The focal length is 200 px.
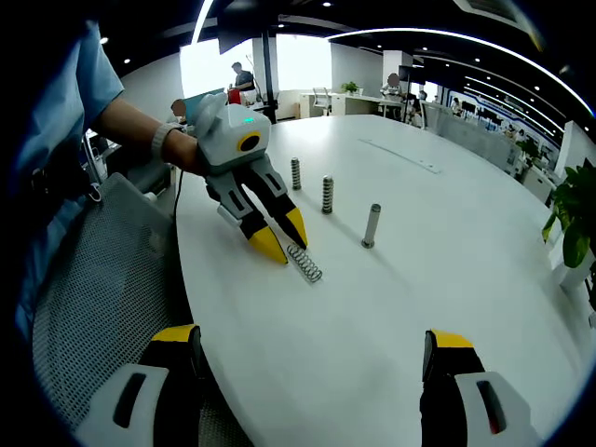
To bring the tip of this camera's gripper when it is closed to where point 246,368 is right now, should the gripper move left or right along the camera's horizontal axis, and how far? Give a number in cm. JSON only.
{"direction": "left", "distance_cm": 5.7}

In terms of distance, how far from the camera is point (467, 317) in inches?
6.15

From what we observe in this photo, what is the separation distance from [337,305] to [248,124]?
19.8 centimetres

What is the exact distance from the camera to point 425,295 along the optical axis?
0.610 ft

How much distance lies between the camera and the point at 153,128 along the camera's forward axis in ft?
0.60

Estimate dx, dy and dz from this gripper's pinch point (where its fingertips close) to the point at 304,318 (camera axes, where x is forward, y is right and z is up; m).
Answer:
(0.053, -0.005, -0.017)

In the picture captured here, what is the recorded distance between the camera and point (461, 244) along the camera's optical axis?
0.774 ft

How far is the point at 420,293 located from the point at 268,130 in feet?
0.80

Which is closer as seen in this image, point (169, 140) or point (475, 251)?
point (169, 140)

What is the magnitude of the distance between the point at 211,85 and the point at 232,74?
1.605ft

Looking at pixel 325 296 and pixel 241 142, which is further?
pixel 325 296

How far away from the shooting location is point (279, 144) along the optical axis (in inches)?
22.07

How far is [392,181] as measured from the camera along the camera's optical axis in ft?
1.22

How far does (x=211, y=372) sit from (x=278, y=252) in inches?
5.80

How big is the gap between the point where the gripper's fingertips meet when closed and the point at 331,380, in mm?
63

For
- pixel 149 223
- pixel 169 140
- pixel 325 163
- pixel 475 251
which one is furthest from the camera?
pixel 325 163

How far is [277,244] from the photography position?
8.61 inches

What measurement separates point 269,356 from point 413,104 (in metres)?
4.17

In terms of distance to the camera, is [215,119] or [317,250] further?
[317,250]

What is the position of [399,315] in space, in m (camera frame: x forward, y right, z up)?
(0.174, 0.094, -0.080)

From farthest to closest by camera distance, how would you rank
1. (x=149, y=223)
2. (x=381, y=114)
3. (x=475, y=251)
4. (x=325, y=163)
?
(x=381, y=114)
(x=325, y=163)
(x=149, y=223)
(x=475, y=251)

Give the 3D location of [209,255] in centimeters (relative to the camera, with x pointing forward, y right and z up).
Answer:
(24.2, -13.0, -2.6)

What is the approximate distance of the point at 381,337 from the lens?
159mm

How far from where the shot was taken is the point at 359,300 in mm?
191

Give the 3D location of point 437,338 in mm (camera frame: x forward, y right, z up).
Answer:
(78, 70, -55)

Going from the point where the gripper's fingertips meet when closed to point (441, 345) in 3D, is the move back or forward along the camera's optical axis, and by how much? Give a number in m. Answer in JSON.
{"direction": "back", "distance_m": 0.056}

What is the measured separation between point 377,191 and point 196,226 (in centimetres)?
32.4
